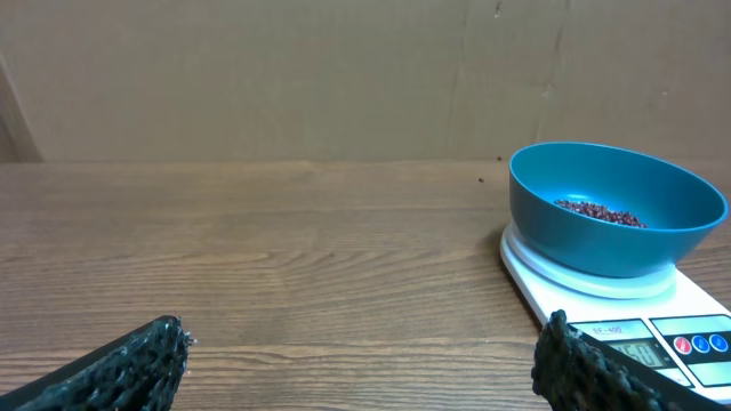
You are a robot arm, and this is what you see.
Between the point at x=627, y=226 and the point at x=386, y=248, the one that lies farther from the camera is the point at x=386, y=248.
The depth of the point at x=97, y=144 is 589 mm.
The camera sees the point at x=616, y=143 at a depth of 624 mm.
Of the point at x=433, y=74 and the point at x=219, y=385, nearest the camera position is the point at x=219, y=385.
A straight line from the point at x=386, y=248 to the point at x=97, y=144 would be 510 mm long.
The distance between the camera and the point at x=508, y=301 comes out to 337 mm.
